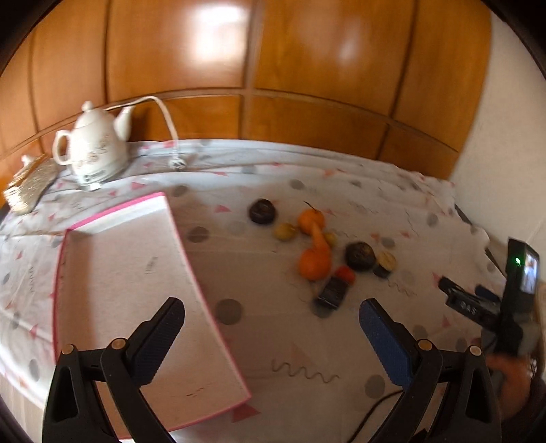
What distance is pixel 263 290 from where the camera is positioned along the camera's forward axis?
22.9cm

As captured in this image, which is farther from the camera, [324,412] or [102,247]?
[102,247]

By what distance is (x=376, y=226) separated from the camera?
0.347m

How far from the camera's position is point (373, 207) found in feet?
1.283

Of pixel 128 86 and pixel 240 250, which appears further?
pixel 128 86

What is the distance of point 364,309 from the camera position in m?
0.098

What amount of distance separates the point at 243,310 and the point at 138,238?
0.178 m

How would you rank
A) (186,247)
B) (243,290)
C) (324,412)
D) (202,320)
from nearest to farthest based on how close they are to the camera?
(324,412) → (202,320) → (243,290) → (186,247)

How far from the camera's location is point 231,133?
1.498 ft

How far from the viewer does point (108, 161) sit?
32.0 cm

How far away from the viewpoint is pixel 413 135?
0.457 metres

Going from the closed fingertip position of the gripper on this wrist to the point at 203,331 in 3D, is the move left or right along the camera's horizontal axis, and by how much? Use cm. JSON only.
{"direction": "left", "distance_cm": 6.5}

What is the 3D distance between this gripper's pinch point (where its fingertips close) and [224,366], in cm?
9.6

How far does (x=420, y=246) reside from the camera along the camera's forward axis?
0.325 meters

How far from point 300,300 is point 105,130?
474 millimetres

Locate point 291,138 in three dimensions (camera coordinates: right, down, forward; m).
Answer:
(0.050, -0.246, 0.477)

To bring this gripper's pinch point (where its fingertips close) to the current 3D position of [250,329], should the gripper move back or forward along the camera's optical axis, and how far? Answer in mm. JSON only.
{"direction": "forward", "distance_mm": 63}

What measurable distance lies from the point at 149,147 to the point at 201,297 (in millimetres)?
437

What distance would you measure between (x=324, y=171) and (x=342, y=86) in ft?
0.756

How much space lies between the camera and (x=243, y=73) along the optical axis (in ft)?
1.157

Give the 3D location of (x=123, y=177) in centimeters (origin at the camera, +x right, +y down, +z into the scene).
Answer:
(-32.1, -13.1, 36.0)

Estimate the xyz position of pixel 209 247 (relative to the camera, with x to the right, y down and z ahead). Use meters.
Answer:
(-0.079, 0.013, 0.260)

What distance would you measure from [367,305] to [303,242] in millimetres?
199

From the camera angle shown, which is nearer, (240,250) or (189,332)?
(189,332)

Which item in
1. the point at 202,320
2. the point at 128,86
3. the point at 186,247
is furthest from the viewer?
the point at 128,86

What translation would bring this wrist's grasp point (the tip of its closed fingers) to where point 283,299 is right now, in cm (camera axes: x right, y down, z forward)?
(1.4, 3.4, 9.4)

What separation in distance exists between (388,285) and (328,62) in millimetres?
468
